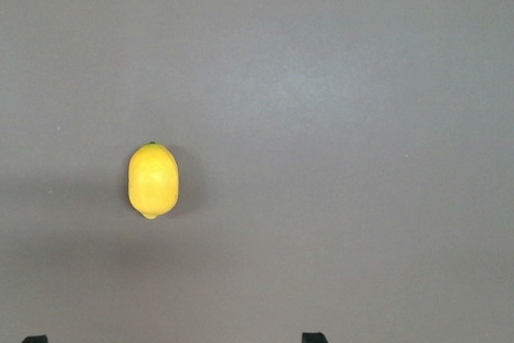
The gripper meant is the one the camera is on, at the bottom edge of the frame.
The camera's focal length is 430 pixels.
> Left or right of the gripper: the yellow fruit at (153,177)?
Left!
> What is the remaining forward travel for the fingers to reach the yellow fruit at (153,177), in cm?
Still 32.8 cm.
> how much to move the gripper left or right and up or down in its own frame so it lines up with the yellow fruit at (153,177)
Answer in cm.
Move the gripper 4.4 cm to the left and 3.1 cm up.
